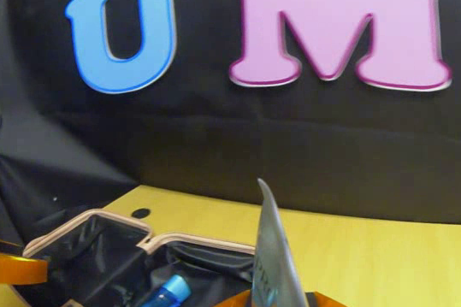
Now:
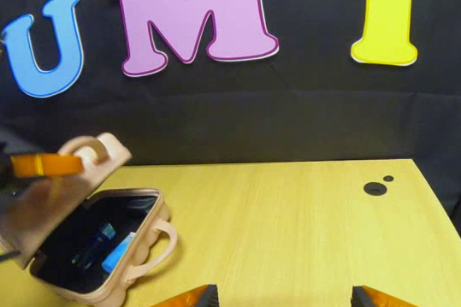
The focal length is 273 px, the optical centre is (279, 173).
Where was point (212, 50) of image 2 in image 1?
[365, 68]
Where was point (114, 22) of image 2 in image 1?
[226, 7]
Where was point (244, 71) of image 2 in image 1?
[395, 104]
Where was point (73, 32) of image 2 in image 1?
[166, 13]
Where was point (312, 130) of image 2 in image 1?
[456, 187]
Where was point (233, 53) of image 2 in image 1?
[392, 77]
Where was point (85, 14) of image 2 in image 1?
out of view
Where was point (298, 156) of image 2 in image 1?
[430, 215]
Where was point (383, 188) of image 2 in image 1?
out of view
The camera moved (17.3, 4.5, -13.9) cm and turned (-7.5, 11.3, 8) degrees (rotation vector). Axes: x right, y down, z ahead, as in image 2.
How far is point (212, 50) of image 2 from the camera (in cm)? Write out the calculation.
In image 1: (365, 68)
Lens distortion: too large to triangulate
Depth by eye ≈ 51.3 cm
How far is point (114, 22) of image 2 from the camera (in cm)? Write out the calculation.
In image 1: (226, 7)
Lens distortion: too large to triangulate
Depth by eye ≈ 44.6 cm
